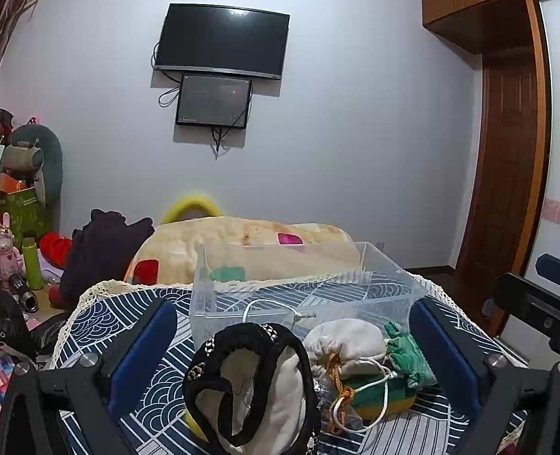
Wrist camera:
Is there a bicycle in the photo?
No, there isn't.
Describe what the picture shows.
A clear plastic bin and several cloth bags sit on a patterned blue-and-white cloth between two gripper fingers, with a grey wall, a brown door and assorted belongings behind.
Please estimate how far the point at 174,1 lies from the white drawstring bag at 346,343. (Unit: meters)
Around 1.860 metres, point to point.
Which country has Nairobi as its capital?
Kenya
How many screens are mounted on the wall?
There are two screens mounted on the wall.
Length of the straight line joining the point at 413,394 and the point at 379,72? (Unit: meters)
1.890 metres or so.
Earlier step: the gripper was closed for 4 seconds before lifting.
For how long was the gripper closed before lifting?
It was closed for 4 seconds.
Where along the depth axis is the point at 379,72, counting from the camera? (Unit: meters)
Roughly 1.574 metres.
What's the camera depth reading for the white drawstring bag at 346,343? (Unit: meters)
0.217 metres from the camera.
